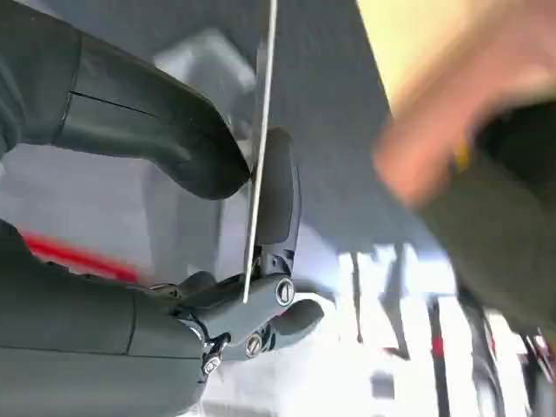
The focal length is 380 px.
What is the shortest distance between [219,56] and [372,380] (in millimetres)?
4218

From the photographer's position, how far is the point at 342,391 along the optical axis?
14.568ft

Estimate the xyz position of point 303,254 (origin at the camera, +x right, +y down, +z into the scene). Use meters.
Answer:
(0.250, 0.471, 3.843)

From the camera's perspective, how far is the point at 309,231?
3.19 m

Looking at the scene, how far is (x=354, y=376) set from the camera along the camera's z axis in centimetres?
449.5

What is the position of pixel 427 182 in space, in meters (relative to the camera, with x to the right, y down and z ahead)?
(0.225, -0.040, 0.588)

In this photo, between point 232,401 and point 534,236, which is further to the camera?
point 232,401

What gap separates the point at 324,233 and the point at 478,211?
261.3cm

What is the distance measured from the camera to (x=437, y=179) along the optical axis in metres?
0.59

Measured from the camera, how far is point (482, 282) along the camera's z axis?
0.63 m

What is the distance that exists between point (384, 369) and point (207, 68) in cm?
419.7

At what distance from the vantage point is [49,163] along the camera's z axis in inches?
90.62

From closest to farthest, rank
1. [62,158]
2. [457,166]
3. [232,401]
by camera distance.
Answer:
1. [457,166]
2. [62,158]
3. [232,401]

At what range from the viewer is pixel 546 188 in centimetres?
61.9

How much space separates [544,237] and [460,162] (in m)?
0.17

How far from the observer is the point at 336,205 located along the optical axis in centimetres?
267.2

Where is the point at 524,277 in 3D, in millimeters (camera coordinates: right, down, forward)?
(375, 106, 604)

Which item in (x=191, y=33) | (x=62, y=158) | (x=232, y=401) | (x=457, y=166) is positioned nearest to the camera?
(x=457, y=166)

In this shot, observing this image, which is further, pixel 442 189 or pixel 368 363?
pixel 368 363

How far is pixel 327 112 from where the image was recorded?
173.4 centimetres

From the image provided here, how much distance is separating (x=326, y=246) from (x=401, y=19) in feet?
10.47

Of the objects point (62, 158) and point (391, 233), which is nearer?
point (62, 158)

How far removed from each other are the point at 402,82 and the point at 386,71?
0.03m
